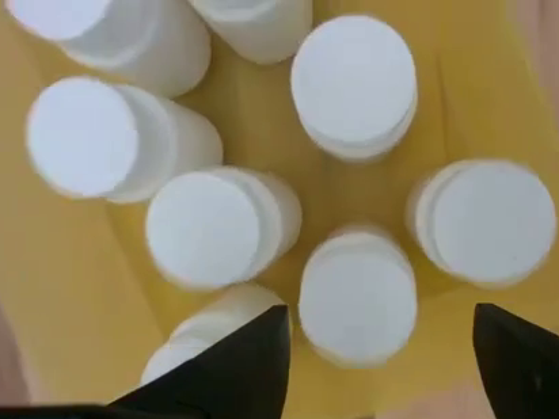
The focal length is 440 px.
How far forward of the tool tip is the yellow basket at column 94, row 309, along the tool axis? Report lengths in meters. -> around 0.078 m
Estimate how far the yellow basket sits to the left or right of the gripper tips. Report lengths in meters. -> left 0.124 m
